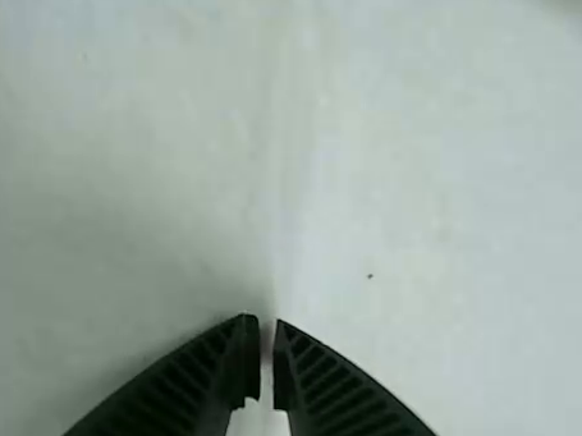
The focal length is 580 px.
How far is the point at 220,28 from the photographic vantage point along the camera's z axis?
0.115 m

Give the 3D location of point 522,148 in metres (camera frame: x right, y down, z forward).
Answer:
(0.053, -0.016, 0.136)

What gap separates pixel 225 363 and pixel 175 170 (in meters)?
0.040

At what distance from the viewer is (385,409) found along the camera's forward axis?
9.7 cm

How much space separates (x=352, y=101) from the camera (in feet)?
0.406

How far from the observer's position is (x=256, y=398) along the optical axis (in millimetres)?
120

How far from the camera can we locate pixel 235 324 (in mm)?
118

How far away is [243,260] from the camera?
0.401 feet

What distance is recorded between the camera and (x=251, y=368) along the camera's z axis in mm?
116

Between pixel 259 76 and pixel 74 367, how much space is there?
0.070 metres

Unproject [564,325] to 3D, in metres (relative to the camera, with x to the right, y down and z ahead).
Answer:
(0.068, 0.027, 0.146)

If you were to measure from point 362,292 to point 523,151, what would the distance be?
0.161 feet

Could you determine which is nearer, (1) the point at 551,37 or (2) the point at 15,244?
(2) the point at 15,244

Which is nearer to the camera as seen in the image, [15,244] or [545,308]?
[15,244]

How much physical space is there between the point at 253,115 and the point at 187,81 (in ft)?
0.048

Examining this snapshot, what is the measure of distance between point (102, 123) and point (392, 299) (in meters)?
0.073

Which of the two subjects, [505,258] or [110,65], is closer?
[110,65]

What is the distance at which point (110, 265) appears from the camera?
0.378ft

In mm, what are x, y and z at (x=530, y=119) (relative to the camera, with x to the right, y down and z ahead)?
(54, -22, 135)

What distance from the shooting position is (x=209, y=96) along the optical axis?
0.381 feet
